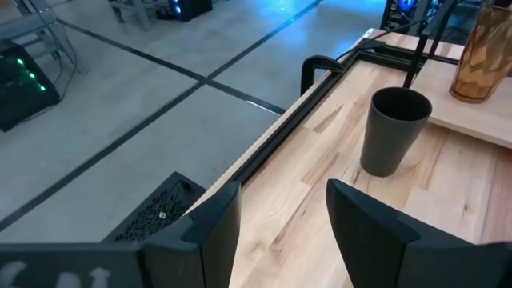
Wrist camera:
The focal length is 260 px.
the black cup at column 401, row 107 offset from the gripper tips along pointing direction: 29 cm
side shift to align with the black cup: right by 21 cm
